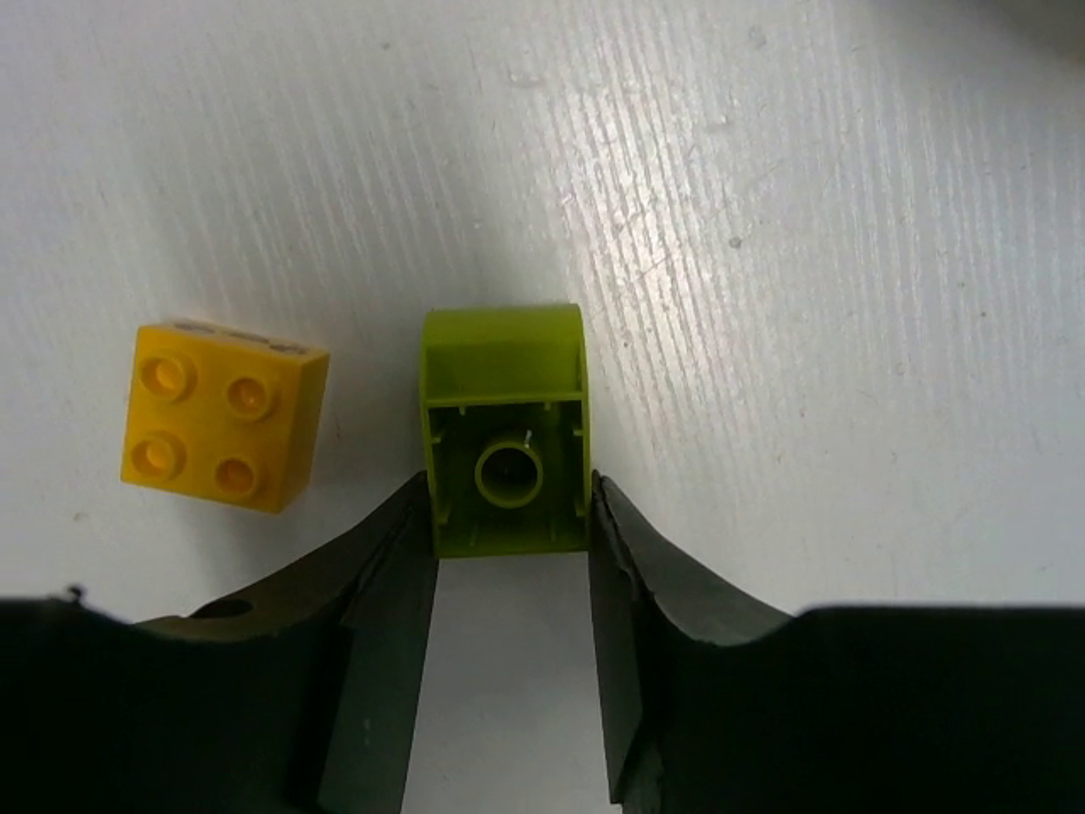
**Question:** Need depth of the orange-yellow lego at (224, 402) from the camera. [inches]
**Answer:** The depth of the orange-yellow lego at (224, 402) is 4.8 in.

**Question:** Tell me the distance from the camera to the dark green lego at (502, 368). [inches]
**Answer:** The dark green lego at (502, 368) sits 5.0 in from the camera.

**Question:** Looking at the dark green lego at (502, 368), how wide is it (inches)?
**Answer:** The estimated width of the dark green lego at (502, 368) is 1.2 in.

